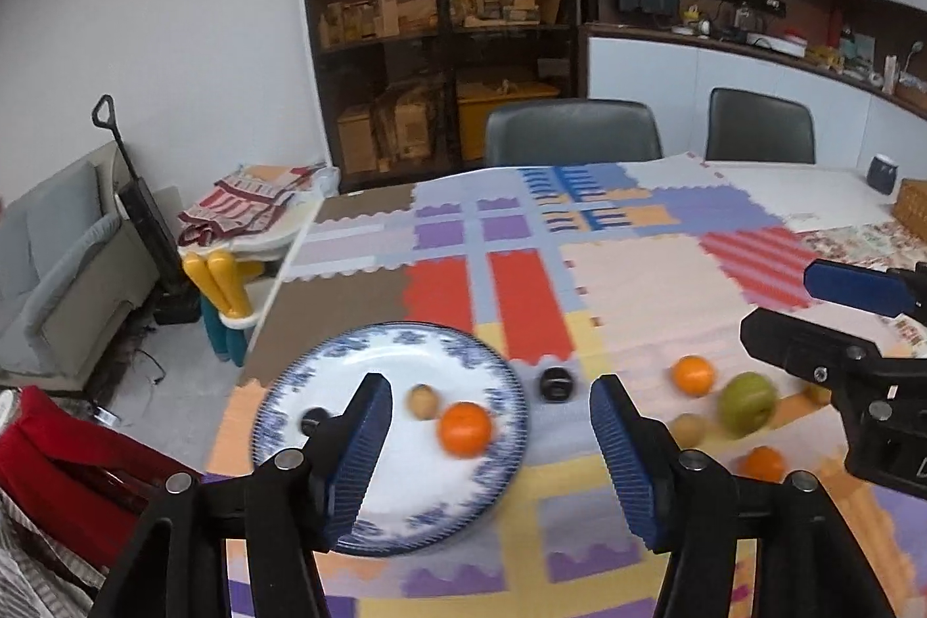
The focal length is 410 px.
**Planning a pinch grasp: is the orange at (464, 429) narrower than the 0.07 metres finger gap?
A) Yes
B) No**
A

